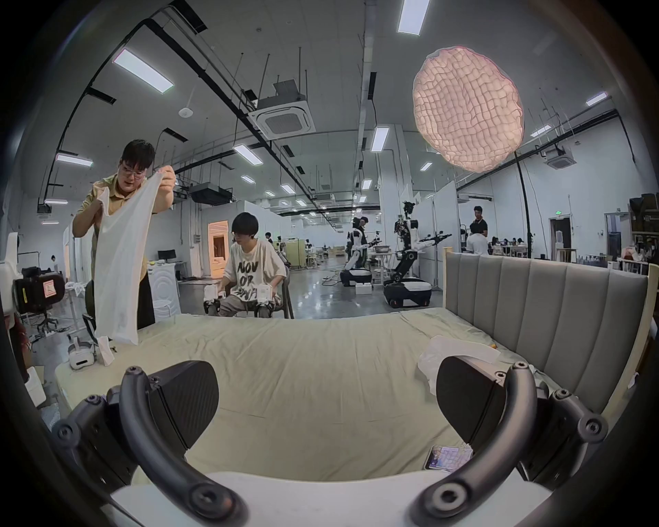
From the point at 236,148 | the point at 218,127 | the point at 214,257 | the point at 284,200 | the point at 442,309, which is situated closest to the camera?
the point at 442,309

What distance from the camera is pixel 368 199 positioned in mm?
7359

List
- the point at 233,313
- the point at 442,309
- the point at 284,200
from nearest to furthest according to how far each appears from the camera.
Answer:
the point at 442,309
the point at 233,313
the point at 284,200

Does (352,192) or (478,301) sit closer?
(478,301)

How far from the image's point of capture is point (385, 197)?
5888mm

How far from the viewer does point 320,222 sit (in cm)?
780.1

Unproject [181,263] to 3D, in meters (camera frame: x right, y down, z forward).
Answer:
(-5.644, -0.014, 6.023)

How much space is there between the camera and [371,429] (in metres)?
0.346

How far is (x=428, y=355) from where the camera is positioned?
539mm

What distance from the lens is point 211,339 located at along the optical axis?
33.02 inches

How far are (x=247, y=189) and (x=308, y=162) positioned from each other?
2750 millimetres

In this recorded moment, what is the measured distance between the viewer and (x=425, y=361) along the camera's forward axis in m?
0.527

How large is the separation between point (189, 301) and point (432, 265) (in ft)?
16.786

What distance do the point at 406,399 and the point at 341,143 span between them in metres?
7.572

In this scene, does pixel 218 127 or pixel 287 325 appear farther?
pixel 218 127

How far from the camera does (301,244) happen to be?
746.6cm

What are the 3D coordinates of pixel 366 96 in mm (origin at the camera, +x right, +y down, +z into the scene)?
(812, -3716, 3248)

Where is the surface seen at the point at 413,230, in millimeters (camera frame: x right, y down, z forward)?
(1133, -459, 2483)

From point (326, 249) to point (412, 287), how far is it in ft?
16.896

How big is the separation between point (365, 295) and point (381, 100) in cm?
532.2

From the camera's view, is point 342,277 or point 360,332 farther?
point 342,277

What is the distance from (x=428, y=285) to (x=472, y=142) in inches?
82.68

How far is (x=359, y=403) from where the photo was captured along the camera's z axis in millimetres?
444
